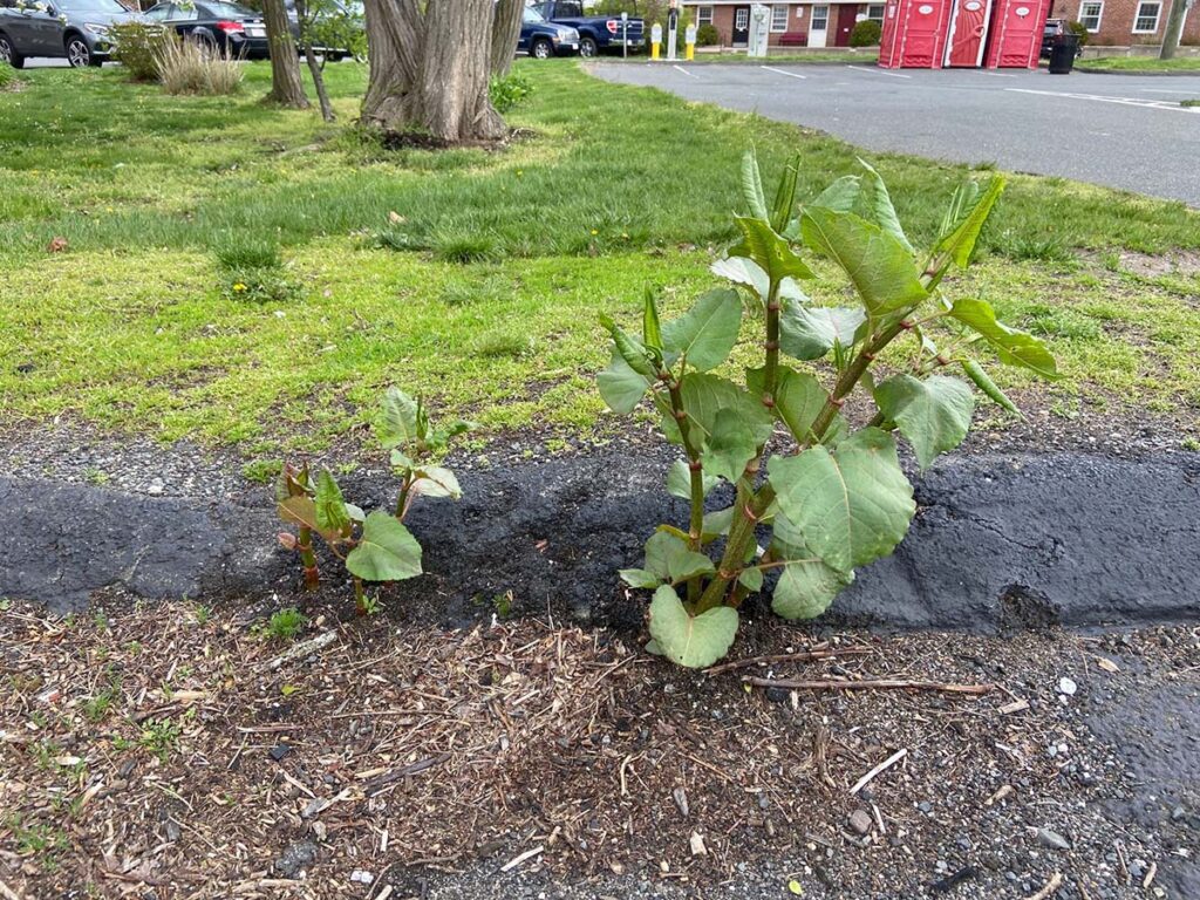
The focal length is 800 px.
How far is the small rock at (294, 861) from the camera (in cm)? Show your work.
Edge pixels: (280, 875), (313, 842)
Actual size ≈ 8.2 cm
Size in pixels = √((313 − 280)² + (875 − 842)²) = 47 px
Depth = focal length × actual size ÷ size in pixels = 800 × 8.2 ÷ 47 = 139.6 cm
